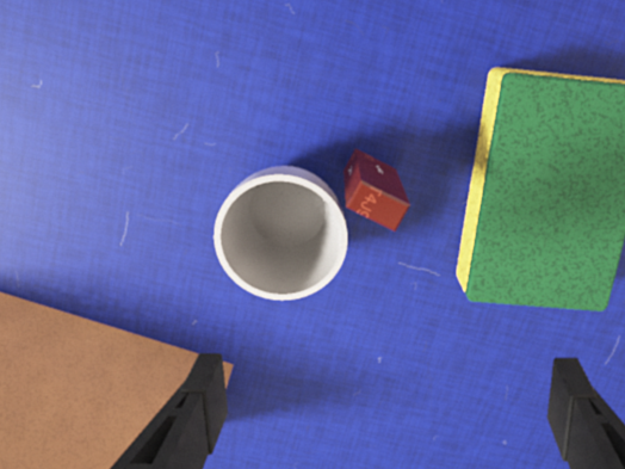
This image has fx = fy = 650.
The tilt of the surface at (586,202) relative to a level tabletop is 0°.
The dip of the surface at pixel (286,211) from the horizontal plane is 0°.
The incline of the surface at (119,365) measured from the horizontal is 67°.
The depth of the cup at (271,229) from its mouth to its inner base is 1.4 inches.
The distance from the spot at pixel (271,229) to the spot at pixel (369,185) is 2.7 inches.
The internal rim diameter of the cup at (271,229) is 1.7 inches.
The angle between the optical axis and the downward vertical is 19°.
